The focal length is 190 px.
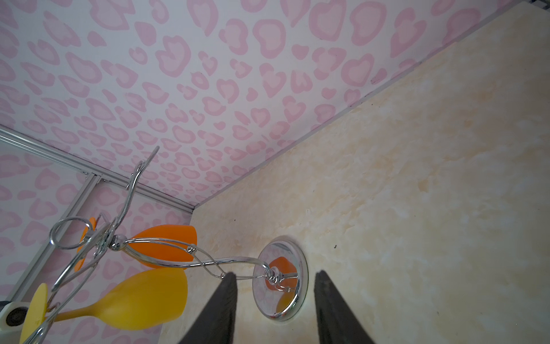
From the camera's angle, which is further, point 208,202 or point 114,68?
point 208,202

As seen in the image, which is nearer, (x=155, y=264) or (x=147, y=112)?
(x=155, y=264)

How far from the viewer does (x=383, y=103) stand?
43.1 centimetres

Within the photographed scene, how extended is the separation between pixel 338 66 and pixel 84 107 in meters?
0.71

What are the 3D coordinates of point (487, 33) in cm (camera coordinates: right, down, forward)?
(38.1, -23.3, 34.1)

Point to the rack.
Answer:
[178,261]

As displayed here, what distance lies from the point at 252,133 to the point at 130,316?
478 millimetres

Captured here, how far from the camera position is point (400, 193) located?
0.33 metres

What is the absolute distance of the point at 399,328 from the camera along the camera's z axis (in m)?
0.26

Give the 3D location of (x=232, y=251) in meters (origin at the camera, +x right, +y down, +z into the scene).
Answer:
(-0.125, 0.222, 0.583)

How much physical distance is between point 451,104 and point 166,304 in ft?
1.85

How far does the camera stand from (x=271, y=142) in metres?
0.64

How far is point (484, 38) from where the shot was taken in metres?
0.34

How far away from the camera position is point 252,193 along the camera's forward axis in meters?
0.64

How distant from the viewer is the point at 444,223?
0.893 feet

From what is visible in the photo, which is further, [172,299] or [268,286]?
[268,286]

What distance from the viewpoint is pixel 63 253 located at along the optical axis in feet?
2.05

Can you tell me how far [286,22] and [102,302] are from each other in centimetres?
53.7
